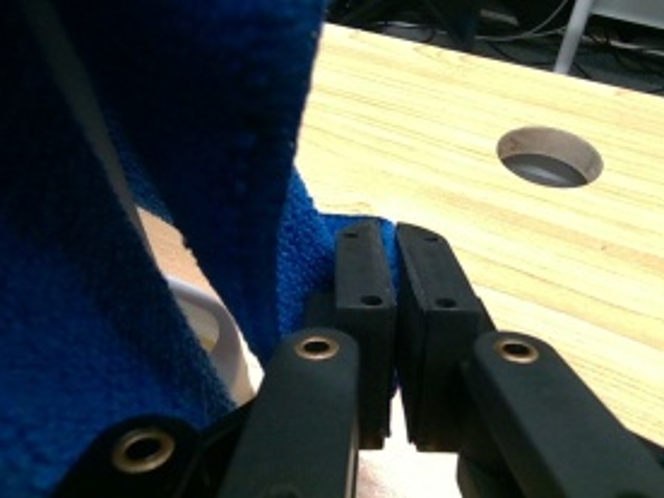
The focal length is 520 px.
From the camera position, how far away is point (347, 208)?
229mm

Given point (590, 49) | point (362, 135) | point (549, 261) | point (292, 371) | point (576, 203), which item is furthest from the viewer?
point (590, 49)

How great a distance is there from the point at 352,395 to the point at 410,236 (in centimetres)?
4.8

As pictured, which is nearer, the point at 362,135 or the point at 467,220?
the point at 467,220

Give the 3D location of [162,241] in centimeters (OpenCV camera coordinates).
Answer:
(-7.2, -0.3, 22.3)

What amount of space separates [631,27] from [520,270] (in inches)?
69.33

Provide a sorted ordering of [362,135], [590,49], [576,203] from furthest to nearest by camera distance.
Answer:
[590,49] → [362,135] → [576,203]

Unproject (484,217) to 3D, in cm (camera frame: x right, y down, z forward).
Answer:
(6.6, -1.3, 22.3)

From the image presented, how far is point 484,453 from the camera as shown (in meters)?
0.069

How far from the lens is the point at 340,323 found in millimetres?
79

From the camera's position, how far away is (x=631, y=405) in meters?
0.162

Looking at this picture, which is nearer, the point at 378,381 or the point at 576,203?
the point at 378,381

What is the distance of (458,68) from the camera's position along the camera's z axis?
1.032ft

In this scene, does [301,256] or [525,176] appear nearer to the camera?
[301,256]

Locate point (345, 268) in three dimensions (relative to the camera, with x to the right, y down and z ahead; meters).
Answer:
(0.002, 0.003, 0.091)

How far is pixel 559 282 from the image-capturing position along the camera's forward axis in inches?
7.75

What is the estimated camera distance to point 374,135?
0.876 ft

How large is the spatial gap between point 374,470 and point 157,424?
0.105 m

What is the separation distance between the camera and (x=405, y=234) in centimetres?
10.7

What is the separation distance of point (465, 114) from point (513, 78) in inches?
2.06

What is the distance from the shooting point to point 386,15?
1.784m

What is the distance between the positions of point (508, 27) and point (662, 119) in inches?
65.02
